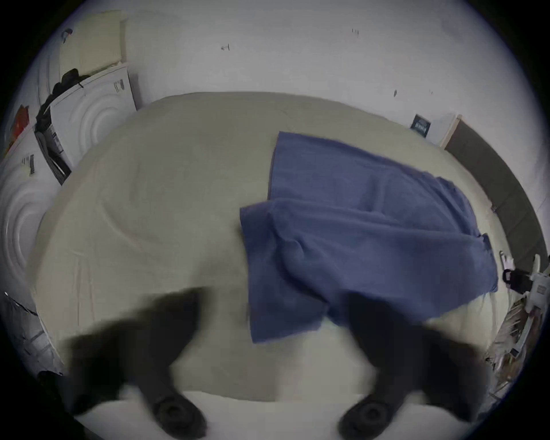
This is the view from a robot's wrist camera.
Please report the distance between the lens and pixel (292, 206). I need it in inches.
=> 7.6
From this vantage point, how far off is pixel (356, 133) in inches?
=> 15.7
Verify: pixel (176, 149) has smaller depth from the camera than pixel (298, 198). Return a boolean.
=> false
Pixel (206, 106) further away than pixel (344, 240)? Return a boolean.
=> true
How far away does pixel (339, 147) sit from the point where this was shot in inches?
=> 12.1
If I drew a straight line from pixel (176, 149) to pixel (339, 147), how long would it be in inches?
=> 13.5
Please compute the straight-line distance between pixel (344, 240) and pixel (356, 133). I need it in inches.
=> 15.4
